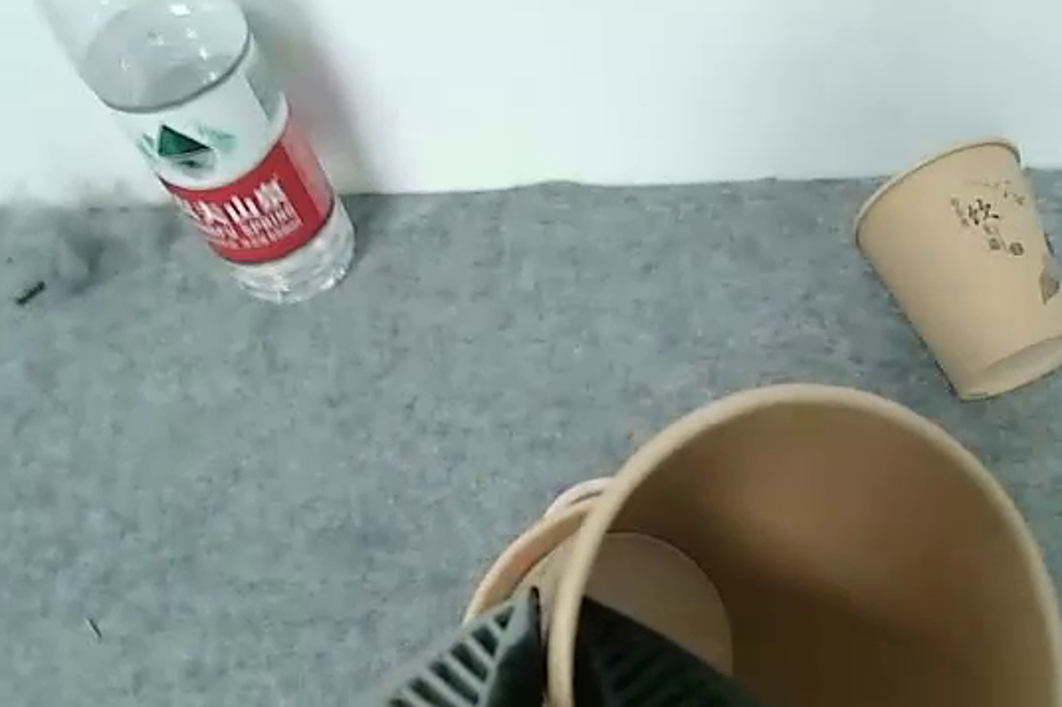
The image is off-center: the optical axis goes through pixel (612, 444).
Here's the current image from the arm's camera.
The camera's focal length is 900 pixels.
**xyz of the paper cup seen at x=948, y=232 relative to the camera, in centimetres, axes x right, y down, z forward.**
(13.4, -8.5, 36.1)

**What would the coordinates of the bottle be in the camera's reference frame (x right, y down, z forward), in centimetres?**
(-17.2, -15.1, 34.8)

